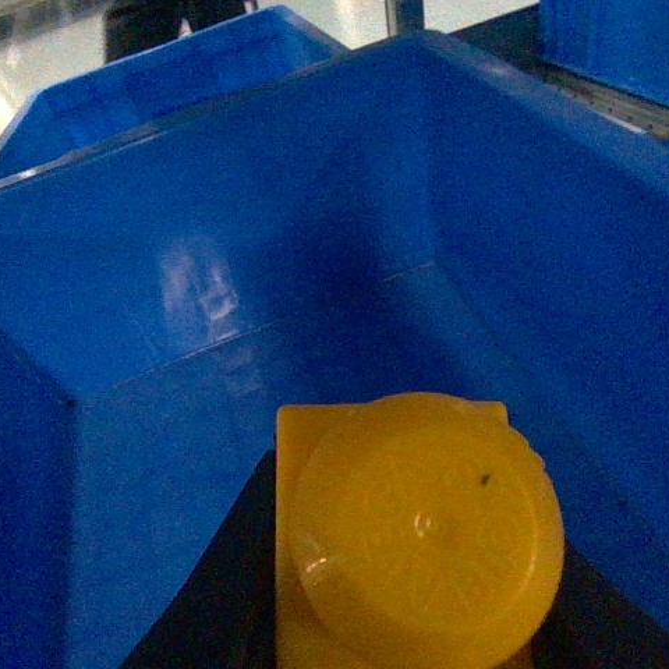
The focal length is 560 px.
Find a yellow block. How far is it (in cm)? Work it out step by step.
Position in the image: (420, 528)
Endpoints: (278, 531), (562, 531)
Size in pixels = 562 - 278 = 284 px
Real size ~ 3.4 cm
Depth = focal length * real size / size in pixels = 560 * 3.4 / 284 = 6.7 cm
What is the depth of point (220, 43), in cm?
69.1
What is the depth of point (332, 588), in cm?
6.1
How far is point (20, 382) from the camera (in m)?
0.377
